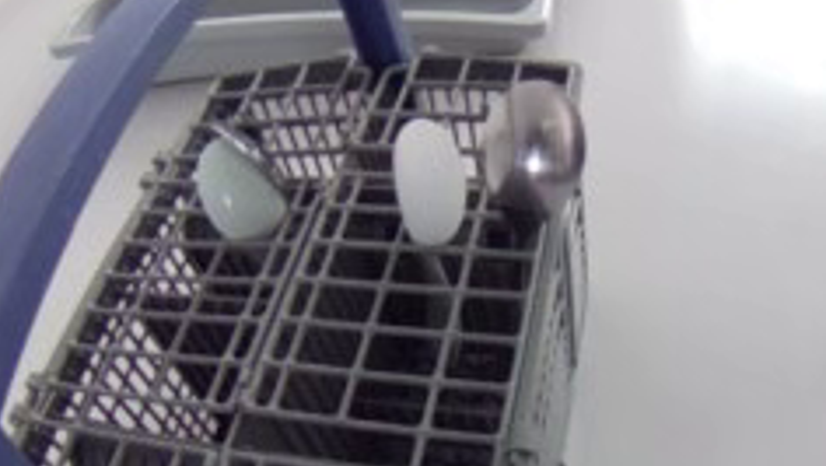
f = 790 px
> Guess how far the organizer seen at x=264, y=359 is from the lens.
8.2 inches
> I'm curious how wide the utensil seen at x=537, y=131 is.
1.0 inches
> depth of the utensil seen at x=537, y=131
8.0 inches
